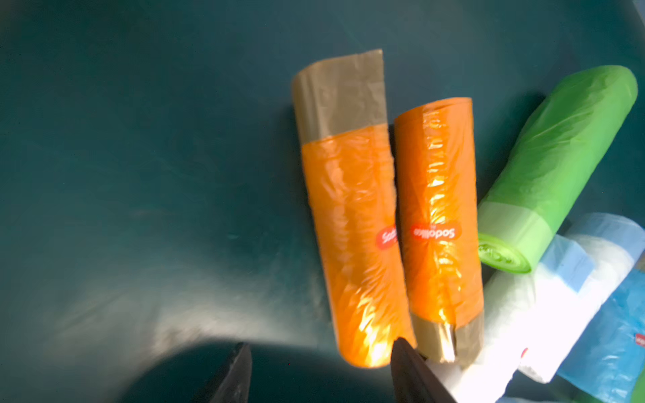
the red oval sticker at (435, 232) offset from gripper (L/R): right by 0.063 m
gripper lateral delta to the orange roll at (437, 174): right by 0.062 m
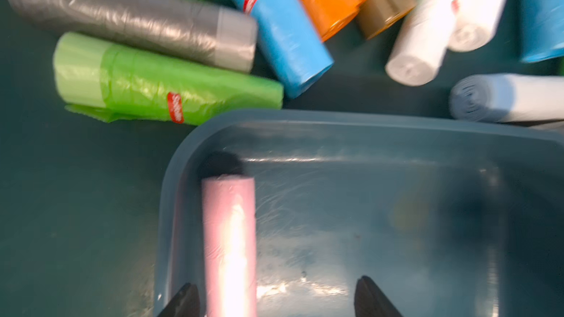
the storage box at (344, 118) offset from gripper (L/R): right by 0.046 m
